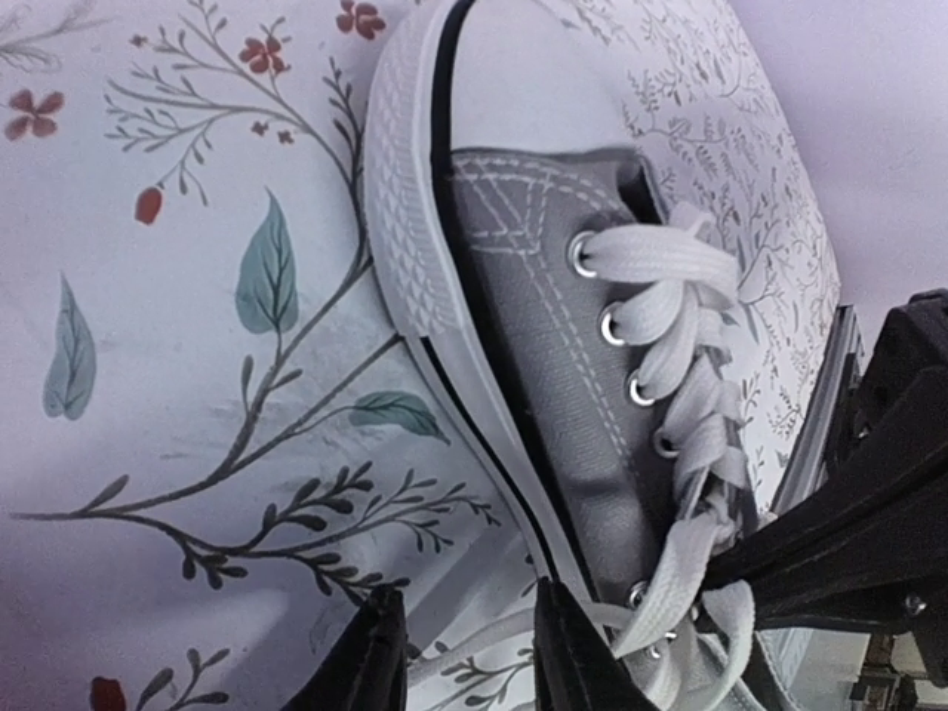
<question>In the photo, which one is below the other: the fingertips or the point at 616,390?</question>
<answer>the fingertips</answer>
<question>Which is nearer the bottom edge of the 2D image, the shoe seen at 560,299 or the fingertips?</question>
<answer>the fingertips</answer>
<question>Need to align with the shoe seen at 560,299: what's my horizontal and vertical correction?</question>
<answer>right by 1.7 centimeters / up by 5.5 centimeters</answer>
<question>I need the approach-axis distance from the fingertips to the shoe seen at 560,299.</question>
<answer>approx. 2.6 centimeters</answer>
